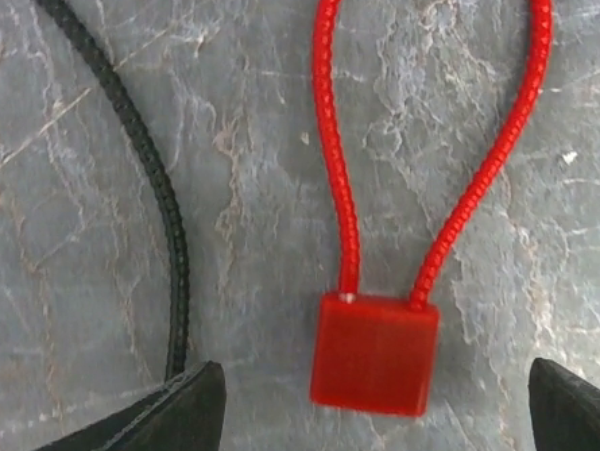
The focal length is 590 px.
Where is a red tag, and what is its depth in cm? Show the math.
Location: (375, 351)
Edge pixels: (316, 347), (433, 362)
Span in pixels = sqrt((433 - 316)^2 + (362 - 347)^2) = 118 px
Actual span ≈ 3.2 cm
Depth = focal length * actual span / span in pixels = 590 * 3.2 / 118 = 16.0 cm
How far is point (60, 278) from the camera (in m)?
0.172
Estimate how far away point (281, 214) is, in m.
0.169
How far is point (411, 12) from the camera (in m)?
0.157
